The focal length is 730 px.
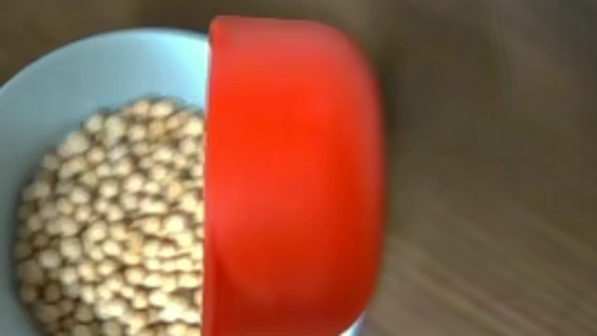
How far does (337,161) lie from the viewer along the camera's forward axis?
0.10m

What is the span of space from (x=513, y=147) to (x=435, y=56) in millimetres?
49

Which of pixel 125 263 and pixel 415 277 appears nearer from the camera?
pixel 125 263

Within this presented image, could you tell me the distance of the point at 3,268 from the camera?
0.22 m

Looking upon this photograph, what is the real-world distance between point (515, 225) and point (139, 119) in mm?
160

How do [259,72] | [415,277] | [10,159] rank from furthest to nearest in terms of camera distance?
[415,277], [10,159], [259,72]

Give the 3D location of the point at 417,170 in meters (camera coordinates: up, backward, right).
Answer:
(-0.001, -0.302, 0.047)

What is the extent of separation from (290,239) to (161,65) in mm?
134

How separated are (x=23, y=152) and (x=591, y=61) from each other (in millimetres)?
233

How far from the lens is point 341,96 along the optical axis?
0.11 meters

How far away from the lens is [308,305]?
3.96 inches

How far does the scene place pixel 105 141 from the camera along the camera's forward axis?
0.776 ft

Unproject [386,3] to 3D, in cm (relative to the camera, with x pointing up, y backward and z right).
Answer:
(6.8, -31.1, 3.5)

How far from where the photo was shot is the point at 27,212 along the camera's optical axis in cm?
23.1

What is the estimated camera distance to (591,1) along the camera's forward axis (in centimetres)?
32.4

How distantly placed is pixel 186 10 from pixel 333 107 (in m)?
0.21

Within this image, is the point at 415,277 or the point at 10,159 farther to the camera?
the point at 415,277

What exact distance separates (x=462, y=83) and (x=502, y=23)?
0.103 feet

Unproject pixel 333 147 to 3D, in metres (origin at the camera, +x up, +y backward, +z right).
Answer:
(0.003, -0.103, 0.004)

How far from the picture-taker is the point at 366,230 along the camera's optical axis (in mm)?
105

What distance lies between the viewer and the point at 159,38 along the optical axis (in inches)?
8.22

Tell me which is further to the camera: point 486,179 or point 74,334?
point 486,179

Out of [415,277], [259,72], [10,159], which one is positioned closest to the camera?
[259,72]
